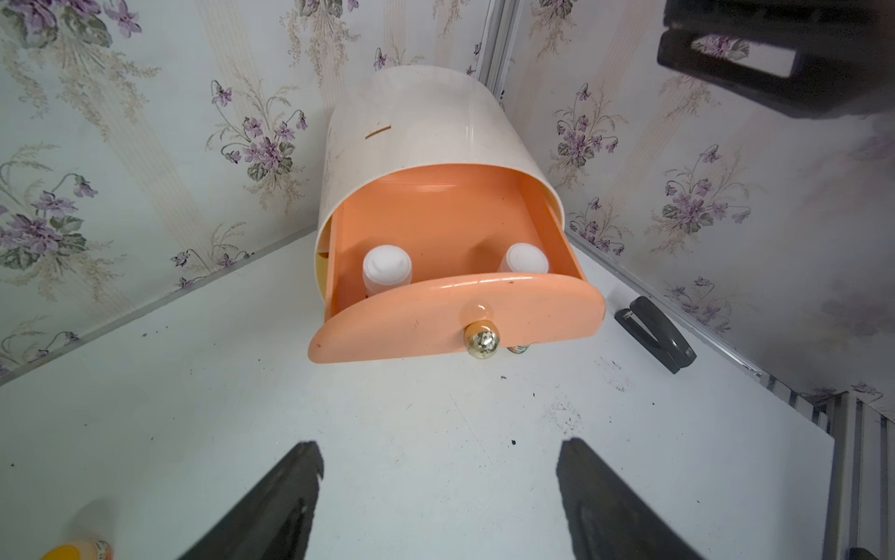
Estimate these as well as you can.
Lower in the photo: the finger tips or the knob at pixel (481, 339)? The finger tips
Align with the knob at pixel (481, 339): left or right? Right
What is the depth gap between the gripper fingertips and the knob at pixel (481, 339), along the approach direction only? 3.7 in
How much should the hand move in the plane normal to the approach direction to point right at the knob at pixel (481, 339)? Right 0.9 in, then down 1.2 in
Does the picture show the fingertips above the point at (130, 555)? Yes
